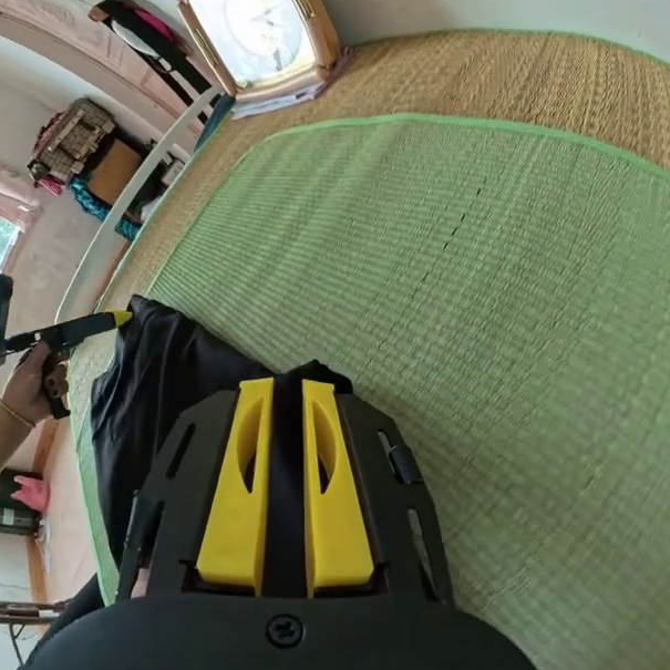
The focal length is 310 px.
Operator: How far back from the lens is the spot at pixel 224,132?
(A) 341 mm
(B) 643 mm
Robot: (B) 643 mm
Operator: Please compute the straight-line distance between the spot at pixel 303,234 and the spot at pixel 154,378.
(A) 227 mm
(B) 1434 mm
(C) 419 mm
(D) 775 mm
Robot: (A) 227 mm
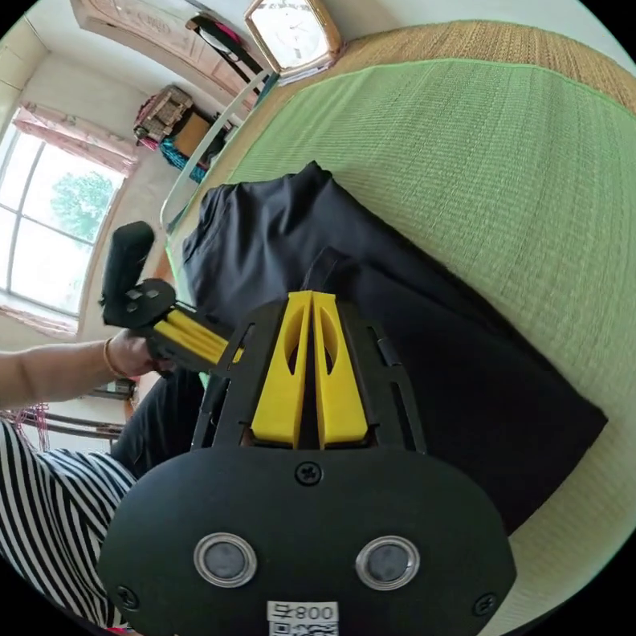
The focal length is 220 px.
Operator: How far back from the lens is the spot at pixel 246,224?
(A) 69 mm
(B) 206 mm
(C) 120 mm
(D) 356 mm
Robot: (D) 356 mm
Operator: Please compute the straight-line distance between the spot at pixel 400,236 and the spot at pixel 372,204.
(A) 35 mm
(B) 65 mm
Robot: (B) 65 mm
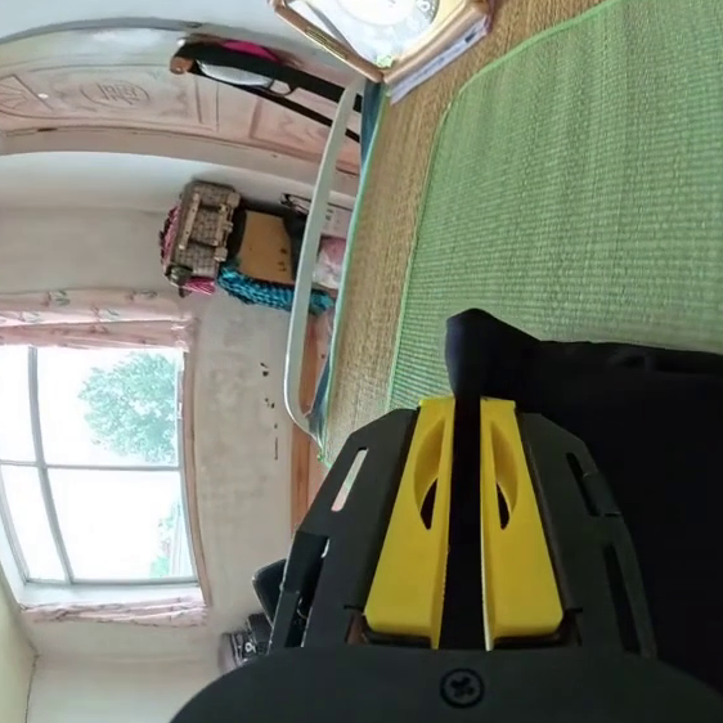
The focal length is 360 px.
Operator: How far back from the lens is the spot at pixel 283,508?
(A) 4764 mm
(B) 1260 mm
(C) 1963 mm
(D) 3058 mm
Robot: (D) 3058 mm
Operator: Please compute the straight-line distance between the spot at pixel 209,453 and the spot at pixel 596,274.
(A) 3008 mm
(B) 887 mm
(C) 1633 mm
Robot: (A) 3008 mm
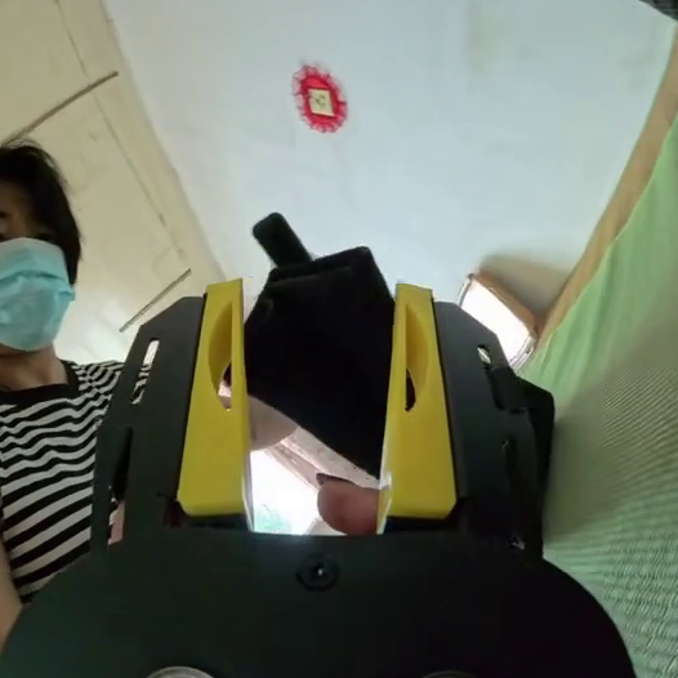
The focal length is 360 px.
Operator: How far back from the lens is the spot at pixel 297,521?
(A) 3379 mm
(B) 2290 mm
(C) 1551 mm
(D) 4988 mm
Robot: (A) 3379 mm
Operator: Please compute the straight-line distance between the spot at pixel 188,465 and the spot at pixel 169,442.
Robot: 7 mm.
